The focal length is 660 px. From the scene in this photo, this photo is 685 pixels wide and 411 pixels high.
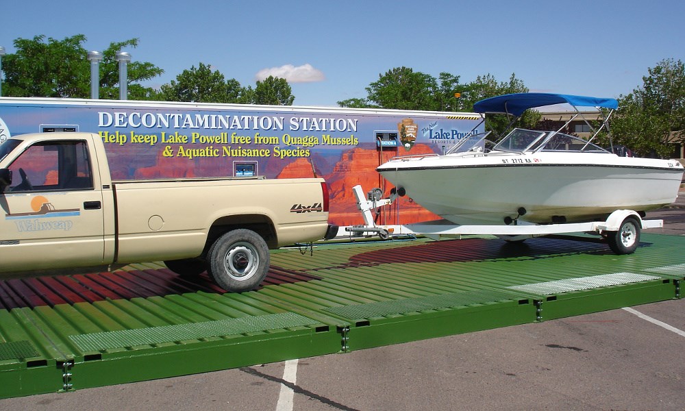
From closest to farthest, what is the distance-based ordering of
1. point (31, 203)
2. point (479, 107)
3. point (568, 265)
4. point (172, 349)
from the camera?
point (172, 349), point (31, 203), point (568, 265), point (479, 107)

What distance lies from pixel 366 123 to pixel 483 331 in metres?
7.29

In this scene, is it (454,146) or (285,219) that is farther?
(454,146)

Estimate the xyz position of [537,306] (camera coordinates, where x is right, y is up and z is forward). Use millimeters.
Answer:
(2108, -1093, 7117)

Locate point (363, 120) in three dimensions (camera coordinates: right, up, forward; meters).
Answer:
(0.43, 1.73, 13.48)

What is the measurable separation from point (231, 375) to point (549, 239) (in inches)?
369

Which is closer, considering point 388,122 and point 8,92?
point 388,122

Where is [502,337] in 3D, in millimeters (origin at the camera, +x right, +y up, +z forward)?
(1643, -1354, 6758)

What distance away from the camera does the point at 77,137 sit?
7102 mm

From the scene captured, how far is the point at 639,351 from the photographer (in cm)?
635

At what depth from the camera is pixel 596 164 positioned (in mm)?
10656

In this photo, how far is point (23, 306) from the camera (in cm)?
682

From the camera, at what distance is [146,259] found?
7.35 metres

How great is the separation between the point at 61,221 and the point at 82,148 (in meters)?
0.86

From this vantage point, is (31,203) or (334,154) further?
(334,154)

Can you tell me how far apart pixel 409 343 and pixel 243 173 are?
22.4 feet

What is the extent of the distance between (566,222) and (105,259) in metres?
7.80

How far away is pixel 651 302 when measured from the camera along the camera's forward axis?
8078mm

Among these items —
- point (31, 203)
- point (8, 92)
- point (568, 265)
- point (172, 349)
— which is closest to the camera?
point (172, 349)

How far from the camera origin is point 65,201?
6785 millimetres

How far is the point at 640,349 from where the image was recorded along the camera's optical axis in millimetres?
6395

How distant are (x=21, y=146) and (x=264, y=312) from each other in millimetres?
3026

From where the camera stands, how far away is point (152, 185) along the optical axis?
730 cm
